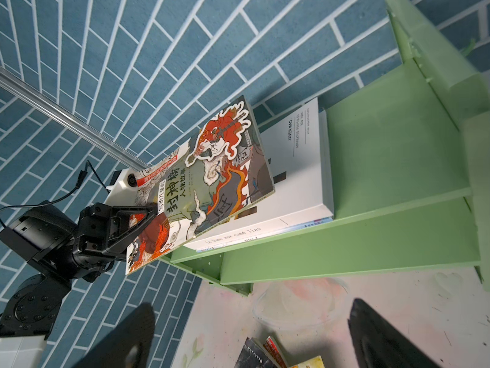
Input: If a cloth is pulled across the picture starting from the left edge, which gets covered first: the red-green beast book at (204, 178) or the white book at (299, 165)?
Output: the red-green beast book
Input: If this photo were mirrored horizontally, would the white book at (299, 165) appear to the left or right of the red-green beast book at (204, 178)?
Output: left
